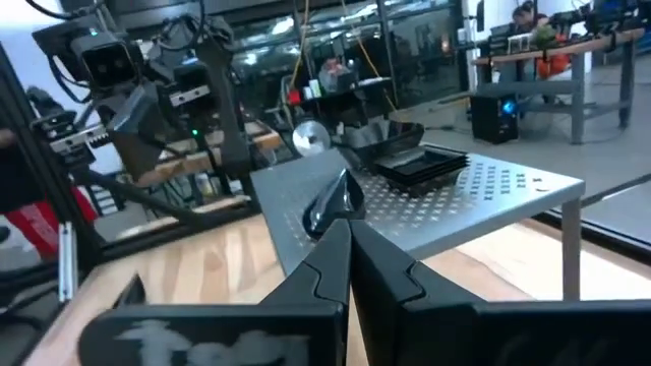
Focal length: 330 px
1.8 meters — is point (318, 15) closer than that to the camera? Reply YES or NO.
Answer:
NO
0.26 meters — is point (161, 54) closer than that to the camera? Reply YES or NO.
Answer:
NO
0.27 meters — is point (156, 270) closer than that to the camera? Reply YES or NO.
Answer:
NO
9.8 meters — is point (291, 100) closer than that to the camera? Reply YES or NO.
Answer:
YES
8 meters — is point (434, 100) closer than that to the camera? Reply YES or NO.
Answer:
YES
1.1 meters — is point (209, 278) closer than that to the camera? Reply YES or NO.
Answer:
YES
